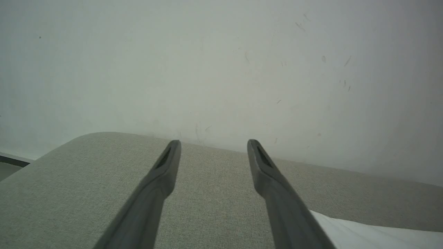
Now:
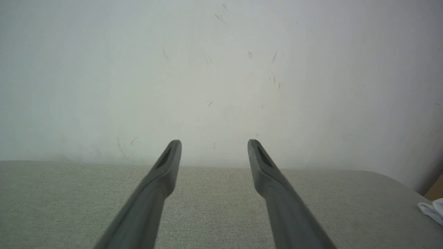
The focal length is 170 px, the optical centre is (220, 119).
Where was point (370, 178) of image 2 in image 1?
[439, 190]
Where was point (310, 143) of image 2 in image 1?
[374, 150]
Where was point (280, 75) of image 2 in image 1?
[350, 80]
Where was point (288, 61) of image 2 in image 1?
[360, 67]
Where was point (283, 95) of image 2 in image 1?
[351, 99]
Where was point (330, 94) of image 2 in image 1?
[401, 102]
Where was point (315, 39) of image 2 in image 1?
[391, 46]
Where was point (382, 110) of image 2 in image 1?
out of view
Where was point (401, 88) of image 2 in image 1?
out of view
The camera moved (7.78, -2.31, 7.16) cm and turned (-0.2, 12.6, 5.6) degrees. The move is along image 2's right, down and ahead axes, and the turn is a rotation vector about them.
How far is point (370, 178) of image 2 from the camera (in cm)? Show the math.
In image 1: (439, 190)
Lens distortion: too large to triangulate
Depth ≈ 40.2 cm
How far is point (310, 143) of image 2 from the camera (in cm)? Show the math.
In image 1: (374, 150)
Lens distortion: too large to triangulate
Depth ≈ 53.3 cm
